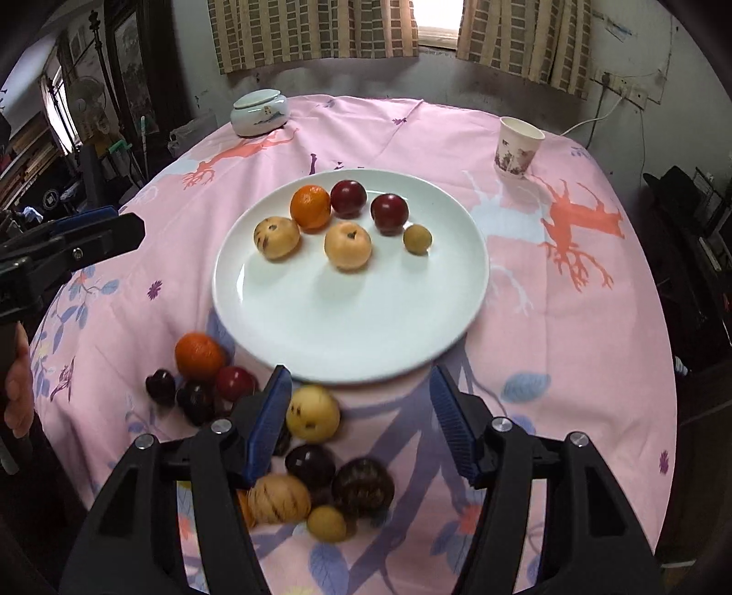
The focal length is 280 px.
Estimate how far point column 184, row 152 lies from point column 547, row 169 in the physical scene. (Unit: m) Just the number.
1.250
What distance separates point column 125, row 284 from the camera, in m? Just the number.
0.284
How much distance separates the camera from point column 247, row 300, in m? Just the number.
0.246
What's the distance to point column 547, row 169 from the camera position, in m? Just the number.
0.369
